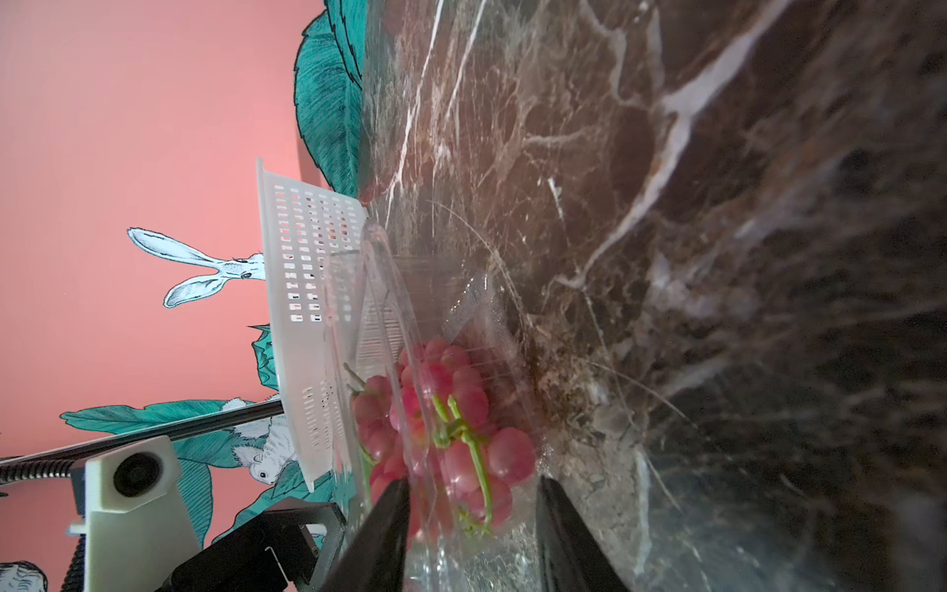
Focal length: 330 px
Prompt: Determine if the white perforated basket seen at column 310, row 220 is positioned left of the end effector. Reply YES or NO.
Response: YES

Prompt: Compute the depth of the white perforated basket seen at column 310, row 220 in camera coordinates. Answer in a sentence.
Response: Its depth is about 33.1 cm.

Prompt: Give the up/down error between the gripper's forward axis and the white perforated basket seen at column 310, row 220, measured in the wrist camera view. Answer in a sentence.
Response: The white perforated basket seen at column 310, row 220 is 1.0 cm up.

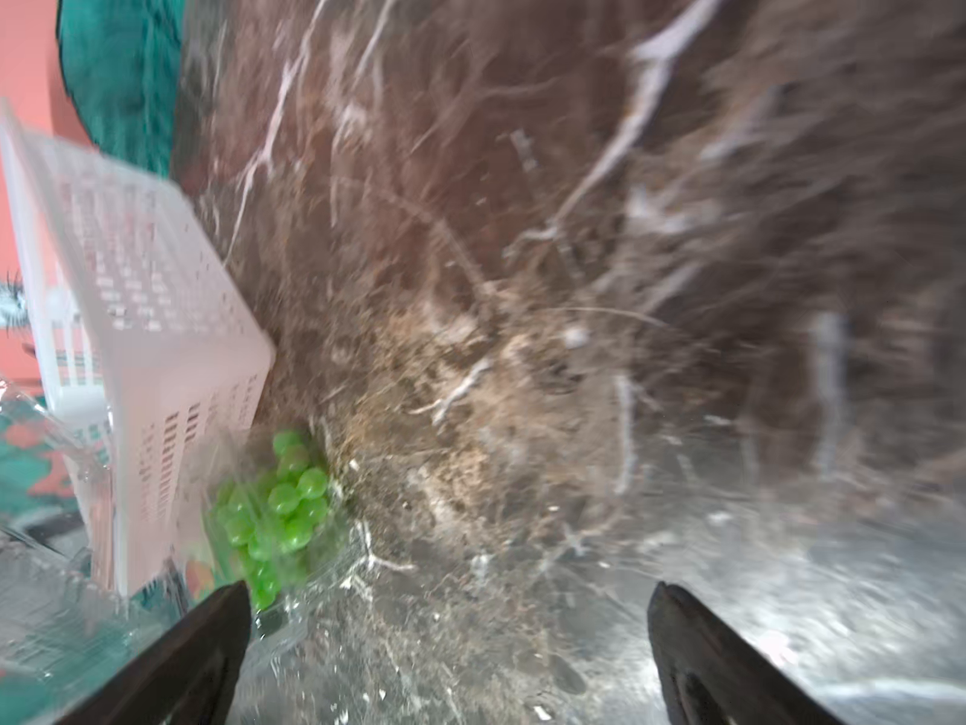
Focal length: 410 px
Prompt: Determine if the white basket seen at column 154, row 351 is positioned left of the end effector. Reply YES or NO.
Response: YES

Prompt: Compute the depth of the white basket seen at column 154, row 351 in camera coordinates. Answer in a sentence.
Response: Its depth is about 22.3 cm.

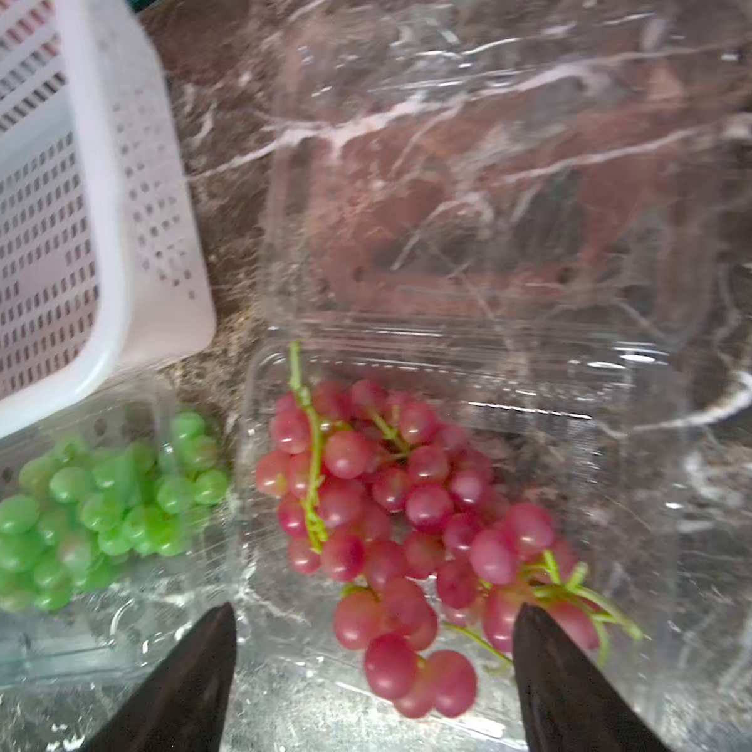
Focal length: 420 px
Prompt: Determine if the red-grape container seen at column 490, row 252 is positioned left of the end effector. Reply YES or NO.
Response: NO

Prompt: Compute the depth of the red-grape container seen at column 490, row 252 in camera coordinates. Answer in a sentence.
Response: Its depth is about 21.2 cm.

